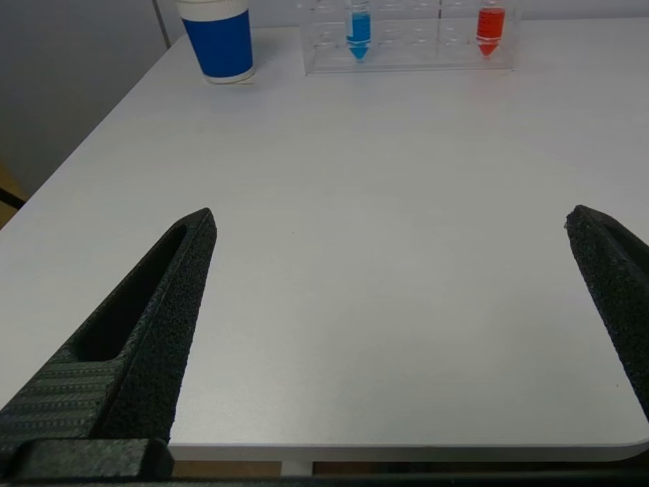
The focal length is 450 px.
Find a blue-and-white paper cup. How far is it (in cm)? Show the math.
Pixel: (222, 17)
Opposite edges: (189, 36), (249, 31)
Apparent span = √((249 - 189)² + (36 - 31)²) = 60 px
Physical span ≈ 6.3 cm
Distance from the camera = focal length × physical span / apparent span = 450 × 6.3 / 60 = 47.2 cm
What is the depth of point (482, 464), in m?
0.211
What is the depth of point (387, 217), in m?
0.322
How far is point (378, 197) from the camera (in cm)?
33.9
